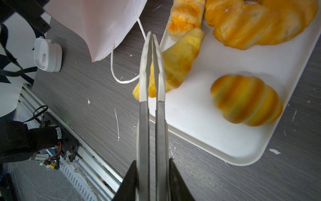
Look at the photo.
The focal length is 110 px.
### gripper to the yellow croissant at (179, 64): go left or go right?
right

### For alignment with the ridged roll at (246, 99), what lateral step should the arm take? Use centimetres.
right 12.4 centimetres

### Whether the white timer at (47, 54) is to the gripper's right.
no

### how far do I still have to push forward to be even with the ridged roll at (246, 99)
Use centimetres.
roughly 6.9 centimetres

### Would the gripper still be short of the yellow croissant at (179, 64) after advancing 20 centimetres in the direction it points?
no

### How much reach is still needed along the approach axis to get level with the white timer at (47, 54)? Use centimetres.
roughly 31.2 centimetres

